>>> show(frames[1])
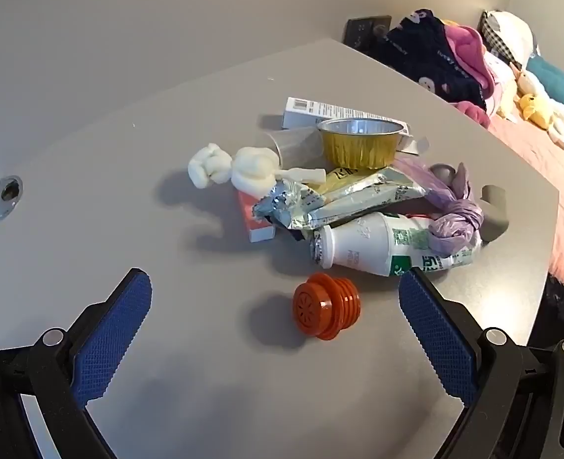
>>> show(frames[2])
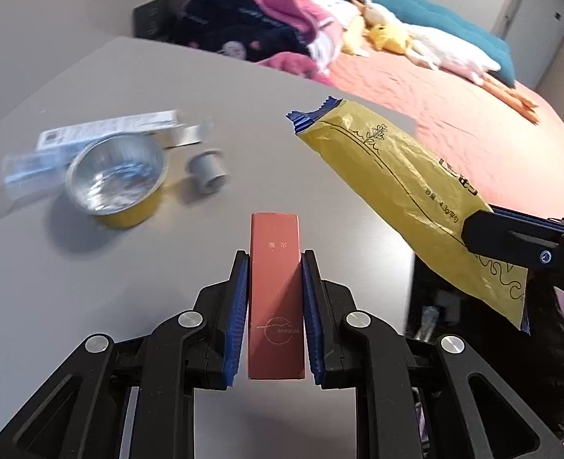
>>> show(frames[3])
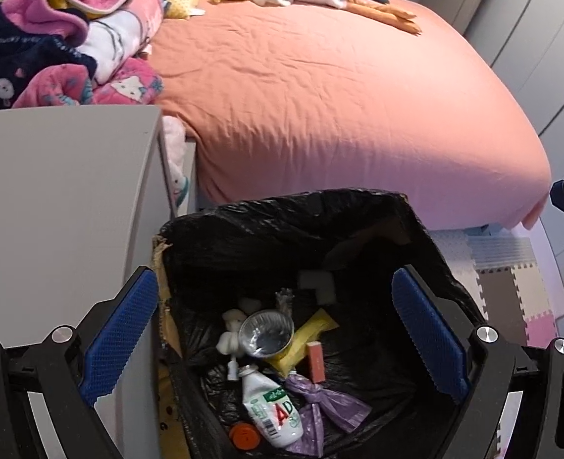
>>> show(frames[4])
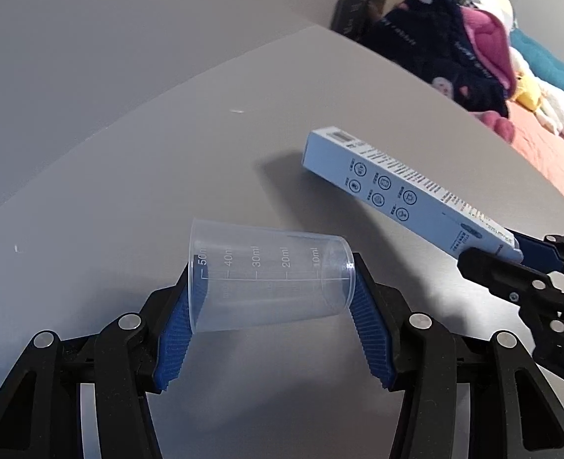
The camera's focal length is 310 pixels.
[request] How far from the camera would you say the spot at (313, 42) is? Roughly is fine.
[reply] 305 millimeters.
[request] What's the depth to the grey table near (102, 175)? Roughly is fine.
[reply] 179 millimeters.
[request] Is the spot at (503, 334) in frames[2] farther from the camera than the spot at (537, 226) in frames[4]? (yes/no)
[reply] Yes.
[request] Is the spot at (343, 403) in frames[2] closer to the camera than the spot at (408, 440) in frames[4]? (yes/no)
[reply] No.
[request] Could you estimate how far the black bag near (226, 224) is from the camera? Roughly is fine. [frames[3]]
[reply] 339 millimeters.
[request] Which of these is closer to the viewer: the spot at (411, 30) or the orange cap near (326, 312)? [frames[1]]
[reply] The orange cap near (326, 312).
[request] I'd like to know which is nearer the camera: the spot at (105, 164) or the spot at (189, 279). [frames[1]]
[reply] The spot at (189, 279).
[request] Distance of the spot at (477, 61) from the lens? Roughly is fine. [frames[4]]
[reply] 356 millimeters.
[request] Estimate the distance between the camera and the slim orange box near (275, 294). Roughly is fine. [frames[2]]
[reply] 108 millimeters.
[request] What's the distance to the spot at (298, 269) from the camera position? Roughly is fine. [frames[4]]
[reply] 104 millimeters.
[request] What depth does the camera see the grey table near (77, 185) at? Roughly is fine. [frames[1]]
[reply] 250 millimeters.
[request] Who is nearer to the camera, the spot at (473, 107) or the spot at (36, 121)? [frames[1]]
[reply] The spot at (36, 121).
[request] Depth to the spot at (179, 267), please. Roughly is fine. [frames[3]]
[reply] 369 millimeters.
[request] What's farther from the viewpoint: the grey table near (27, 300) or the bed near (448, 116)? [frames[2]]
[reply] The bed.
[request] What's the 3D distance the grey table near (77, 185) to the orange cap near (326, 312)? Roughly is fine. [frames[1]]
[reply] 255 millimeters.
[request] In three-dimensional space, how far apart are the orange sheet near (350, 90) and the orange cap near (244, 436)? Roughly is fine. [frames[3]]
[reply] 879 millimeters.
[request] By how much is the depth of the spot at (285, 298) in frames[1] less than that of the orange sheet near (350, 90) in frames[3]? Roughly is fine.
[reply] 600 millimeters.
